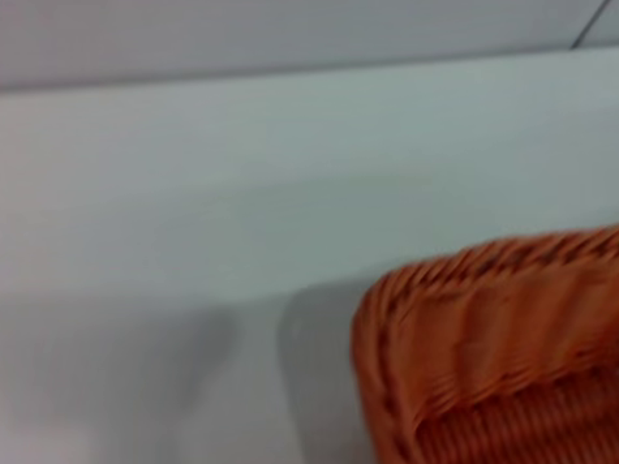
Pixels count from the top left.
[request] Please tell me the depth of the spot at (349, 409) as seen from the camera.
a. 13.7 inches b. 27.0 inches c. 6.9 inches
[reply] a
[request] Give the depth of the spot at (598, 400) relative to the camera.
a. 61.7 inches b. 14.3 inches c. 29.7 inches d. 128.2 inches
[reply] b
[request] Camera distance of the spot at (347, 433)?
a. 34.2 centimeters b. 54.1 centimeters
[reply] a
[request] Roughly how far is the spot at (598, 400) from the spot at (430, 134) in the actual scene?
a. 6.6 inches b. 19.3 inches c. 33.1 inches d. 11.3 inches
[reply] a
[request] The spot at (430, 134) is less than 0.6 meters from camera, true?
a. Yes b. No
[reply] a
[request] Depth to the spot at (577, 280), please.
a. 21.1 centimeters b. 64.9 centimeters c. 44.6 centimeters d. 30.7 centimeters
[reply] d
